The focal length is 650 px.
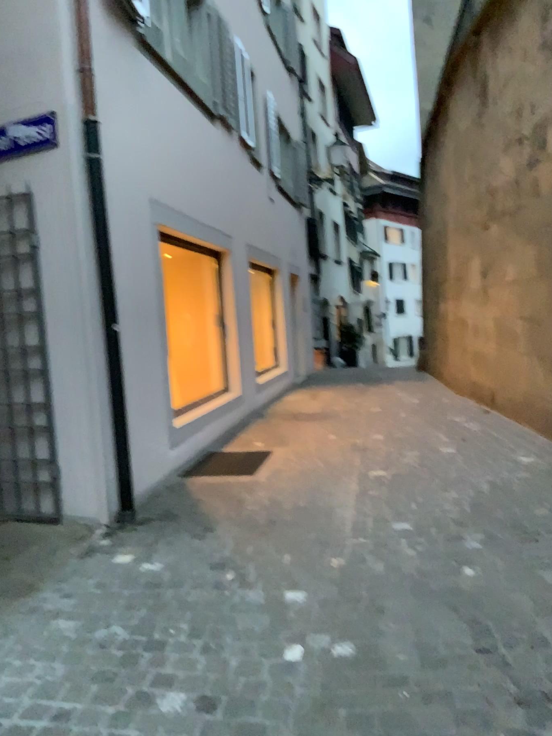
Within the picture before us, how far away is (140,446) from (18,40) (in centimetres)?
275

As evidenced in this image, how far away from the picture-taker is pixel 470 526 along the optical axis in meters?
3.79

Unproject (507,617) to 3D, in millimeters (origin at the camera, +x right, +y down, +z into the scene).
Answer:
(941, 1017, 2668)

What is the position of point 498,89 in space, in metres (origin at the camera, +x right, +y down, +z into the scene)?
(0.57, -0.72, 1.66)

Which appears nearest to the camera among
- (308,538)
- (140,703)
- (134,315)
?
(140,703)

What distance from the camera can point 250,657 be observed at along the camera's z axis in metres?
2.52

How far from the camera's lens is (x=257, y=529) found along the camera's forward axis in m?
4.01

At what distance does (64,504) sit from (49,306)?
1.29 meters

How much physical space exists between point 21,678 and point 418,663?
146cm

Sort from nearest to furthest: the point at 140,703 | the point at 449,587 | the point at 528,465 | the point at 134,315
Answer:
the point at 140,703
the point at 449,587
the point at 134,315
the point at 528,465

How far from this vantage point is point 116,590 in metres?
3.18

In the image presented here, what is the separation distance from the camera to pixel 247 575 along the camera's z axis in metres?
3.32

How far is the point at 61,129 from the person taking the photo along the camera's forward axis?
3991mm

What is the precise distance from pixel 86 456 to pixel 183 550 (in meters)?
0.95

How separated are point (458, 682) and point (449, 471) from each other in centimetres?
283

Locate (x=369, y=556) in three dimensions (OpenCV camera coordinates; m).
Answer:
(0.50, 1.00, 3.47)

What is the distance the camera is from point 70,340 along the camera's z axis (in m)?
4.12

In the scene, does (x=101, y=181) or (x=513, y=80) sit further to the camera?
(x=101, y=181)

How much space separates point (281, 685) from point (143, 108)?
3.77 meters

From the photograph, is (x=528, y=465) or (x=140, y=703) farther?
(x=528, y=465)

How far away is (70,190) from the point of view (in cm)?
400

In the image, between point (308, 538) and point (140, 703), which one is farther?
point (308, 538)

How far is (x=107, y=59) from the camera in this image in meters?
4.11
